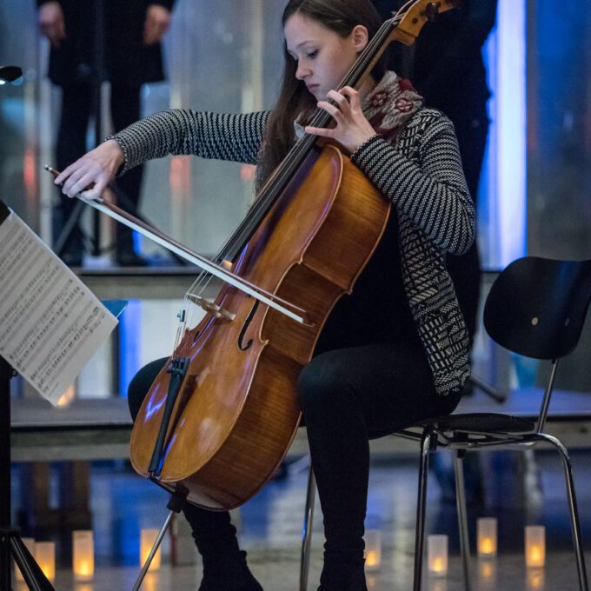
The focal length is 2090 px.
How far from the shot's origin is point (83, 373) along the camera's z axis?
940cm

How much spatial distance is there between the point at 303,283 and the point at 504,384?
3.20 metres

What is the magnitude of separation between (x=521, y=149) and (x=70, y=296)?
5890mm

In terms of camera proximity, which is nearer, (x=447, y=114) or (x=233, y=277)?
(x=233, y=277)

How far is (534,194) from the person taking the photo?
336 inches

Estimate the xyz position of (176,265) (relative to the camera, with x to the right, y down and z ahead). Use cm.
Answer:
(-47, -12, 831)

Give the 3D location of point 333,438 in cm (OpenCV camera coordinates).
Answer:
(5, 20, 293)

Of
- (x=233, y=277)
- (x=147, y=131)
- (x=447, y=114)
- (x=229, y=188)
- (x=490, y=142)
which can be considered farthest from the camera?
(x=229, y=188)

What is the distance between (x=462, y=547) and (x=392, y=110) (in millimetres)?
930

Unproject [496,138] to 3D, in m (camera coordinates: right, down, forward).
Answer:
(0.81, -0.63, 8.41)

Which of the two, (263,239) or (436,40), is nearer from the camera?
(263,239)

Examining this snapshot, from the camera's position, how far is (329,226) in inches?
117

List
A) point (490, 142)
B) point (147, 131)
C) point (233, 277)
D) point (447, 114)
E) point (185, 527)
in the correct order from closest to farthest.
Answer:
point (233, 277)
point (147, 131)
point (185, 527)
point (447, 114)
point (490, 142)

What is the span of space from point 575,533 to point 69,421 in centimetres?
156

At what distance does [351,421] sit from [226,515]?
1.51 feet

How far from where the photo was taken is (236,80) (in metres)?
10.3

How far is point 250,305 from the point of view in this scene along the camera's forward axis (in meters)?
2.99

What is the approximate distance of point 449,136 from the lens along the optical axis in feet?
10.7

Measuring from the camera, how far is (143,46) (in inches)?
327

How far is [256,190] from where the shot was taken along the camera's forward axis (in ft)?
11.6

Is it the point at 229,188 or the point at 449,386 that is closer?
the point at 449,386

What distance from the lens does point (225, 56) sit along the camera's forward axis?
1027 centimetres

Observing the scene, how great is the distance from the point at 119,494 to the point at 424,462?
3561 mm
